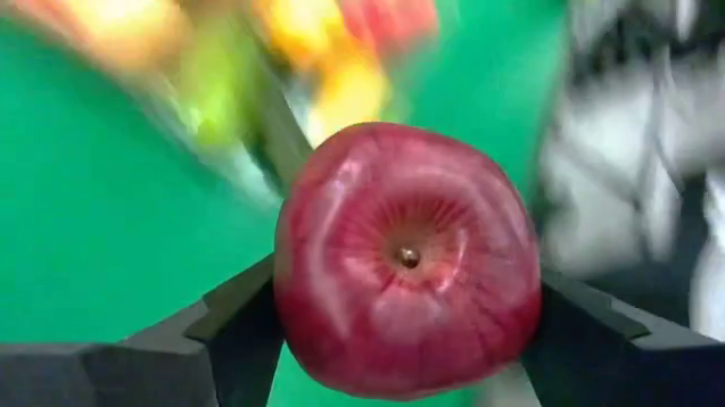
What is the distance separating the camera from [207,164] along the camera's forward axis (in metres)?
0.309

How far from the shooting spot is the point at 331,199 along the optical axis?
73 mm

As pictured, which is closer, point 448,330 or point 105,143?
point 448,330

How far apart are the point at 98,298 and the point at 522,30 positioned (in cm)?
55.9

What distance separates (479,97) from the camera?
448 mm

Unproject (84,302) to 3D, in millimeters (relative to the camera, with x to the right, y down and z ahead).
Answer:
(-203, 73, 267)

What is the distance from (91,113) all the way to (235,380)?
0.301 metres

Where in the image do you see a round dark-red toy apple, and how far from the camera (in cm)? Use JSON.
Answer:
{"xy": [408, 260], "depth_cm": 7.6}

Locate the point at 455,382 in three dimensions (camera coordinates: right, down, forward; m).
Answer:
(0.019, 0.036, 0.073)

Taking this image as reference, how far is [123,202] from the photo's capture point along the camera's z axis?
0.931 ft

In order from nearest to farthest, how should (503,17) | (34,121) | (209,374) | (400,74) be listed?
(209,374) → (34,121) → (400,74) → (503,17)

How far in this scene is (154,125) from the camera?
0.298 metres

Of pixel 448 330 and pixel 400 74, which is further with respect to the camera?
pixel 400 74

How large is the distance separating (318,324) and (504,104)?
1.510 feet

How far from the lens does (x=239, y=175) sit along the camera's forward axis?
0.310m

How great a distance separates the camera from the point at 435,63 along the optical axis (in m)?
0.426

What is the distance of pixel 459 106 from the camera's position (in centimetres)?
43.2

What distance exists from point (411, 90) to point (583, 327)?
37.1 cm
